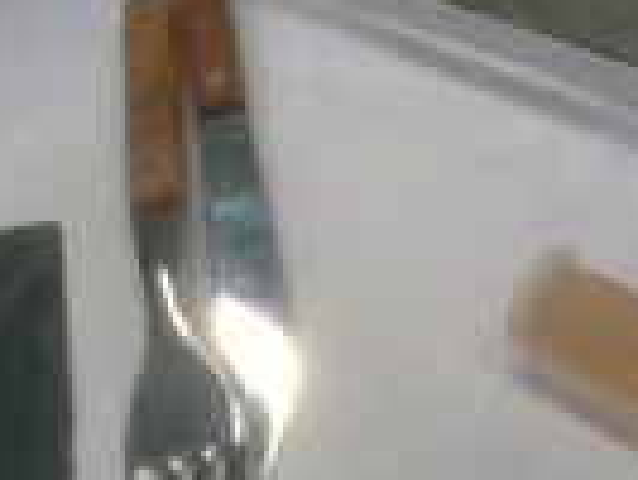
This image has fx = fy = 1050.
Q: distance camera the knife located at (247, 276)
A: That's 0.229m.
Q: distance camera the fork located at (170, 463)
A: That's 0.196m.
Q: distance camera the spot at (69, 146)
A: That's 0.280m.
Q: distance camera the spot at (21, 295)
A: That's 0.085m.
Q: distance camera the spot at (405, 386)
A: That's 0.204m.
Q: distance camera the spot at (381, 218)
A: That's 0.237m.
